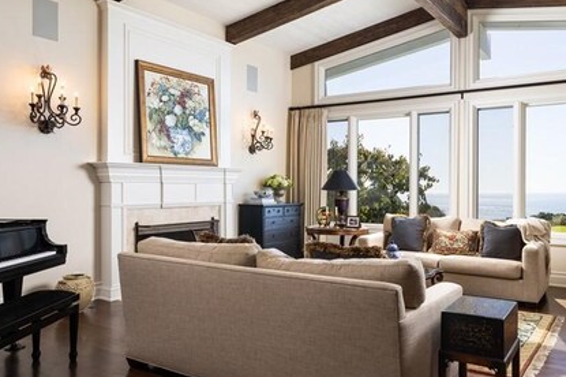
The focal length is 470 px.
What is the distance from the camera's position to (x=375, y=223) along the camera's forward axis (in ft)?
23.2

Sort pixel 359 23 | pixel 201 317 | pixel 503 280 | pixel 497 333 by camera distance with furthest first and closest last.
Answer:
pixel 359 23, pixel 503 280, pixel 201 317, pixel 497 333

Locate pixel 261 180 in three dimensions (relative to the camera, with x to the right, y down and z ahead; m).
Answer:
(-0.31, -0.11, 7.24)

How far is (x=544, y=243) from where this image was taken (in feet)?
15.4

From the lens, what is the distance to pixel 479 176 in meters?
6.09

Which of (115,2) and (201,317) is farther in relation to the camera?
(115,2)

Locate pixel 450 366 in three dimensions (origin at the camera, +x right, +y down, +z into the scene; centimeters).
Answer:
(99, 104, 264)

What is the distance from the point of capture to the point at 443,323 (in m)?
2.28

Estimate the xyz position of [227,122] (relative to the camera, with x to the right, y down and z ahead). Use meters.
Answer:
(-0.74, -0.90, 6.43)

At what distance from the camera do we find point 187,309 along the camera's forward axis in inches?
110

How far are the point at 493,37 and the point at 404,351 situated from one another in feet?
17.5

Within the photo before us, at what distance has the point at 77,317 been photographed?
3344mm

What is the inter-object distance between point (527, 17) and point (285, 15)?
10.1ft

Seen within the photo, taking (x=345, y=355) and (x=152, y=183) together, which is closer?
(x=345, y=355)

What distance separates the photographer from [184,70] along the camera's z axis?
5880 mm

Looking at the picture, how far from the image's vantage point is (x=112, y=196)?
5094 millimetres

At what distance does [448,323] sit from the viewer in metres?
2.26

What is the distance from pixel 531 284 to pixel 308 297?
3.25 meters

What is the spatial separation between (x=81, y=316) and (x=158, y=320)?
1834 millimetres

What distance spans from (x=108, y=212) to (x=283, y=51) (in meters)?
3.96

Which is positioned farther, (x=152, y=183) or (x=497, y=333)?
(x=152, y=183)

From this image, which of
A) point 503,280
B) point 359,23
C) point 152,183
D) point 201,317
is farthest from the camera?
point 359,23

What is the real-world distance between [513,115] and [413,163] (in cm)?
150
